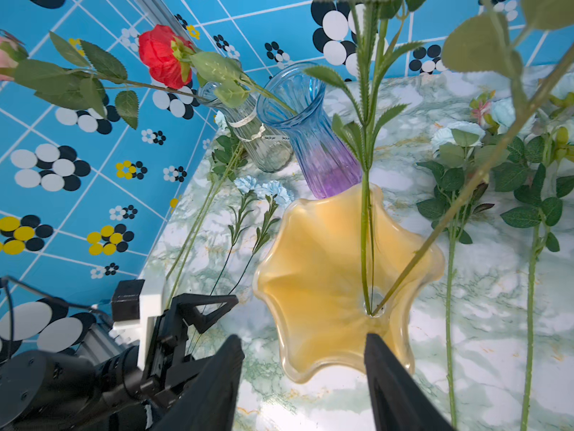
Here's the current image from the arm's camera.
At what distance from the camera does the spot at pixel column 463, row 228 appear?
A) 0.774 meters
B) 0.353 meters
B
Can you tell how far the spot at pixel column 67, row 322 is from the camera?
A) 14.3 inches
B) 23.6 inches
B
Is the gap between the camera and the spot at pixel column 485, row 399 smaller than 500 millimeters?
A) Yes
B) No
A
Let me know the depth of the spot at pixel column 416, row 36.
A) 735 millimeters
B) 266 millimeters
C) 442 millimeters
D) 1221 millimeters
C
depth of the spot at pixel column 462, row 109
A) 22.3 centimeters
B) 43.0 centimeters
B
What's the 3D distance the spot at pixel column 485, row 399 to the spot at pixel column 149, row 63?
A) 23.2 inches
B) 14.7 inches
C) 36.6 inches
A
